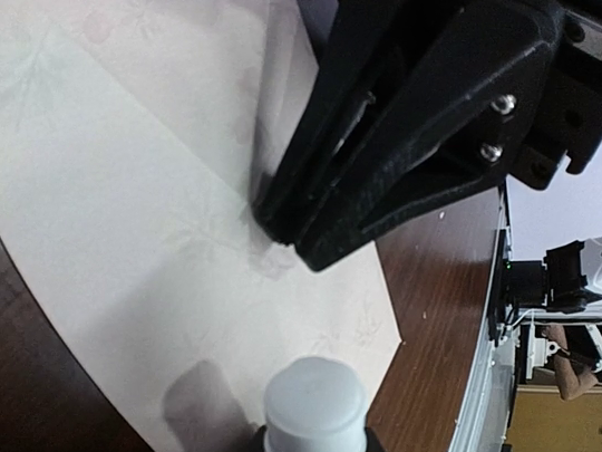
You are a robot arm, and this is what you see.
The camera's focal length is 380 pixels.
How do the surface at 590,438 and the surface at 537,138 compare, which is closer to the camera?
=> surface at 537,138
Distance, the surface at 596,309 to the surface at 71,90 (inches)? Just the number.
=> 34.4
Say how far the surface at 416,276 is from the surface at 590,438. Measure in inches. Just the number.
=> 112.9
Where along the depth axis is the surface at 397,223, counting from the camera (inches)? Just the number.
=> 4.0
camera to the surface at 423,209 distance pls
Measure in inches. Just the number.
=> 4.1
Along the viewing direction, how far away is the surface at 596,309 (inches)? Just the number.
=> 23.6
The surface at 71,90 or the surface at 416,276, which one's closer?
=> surface at 71,90
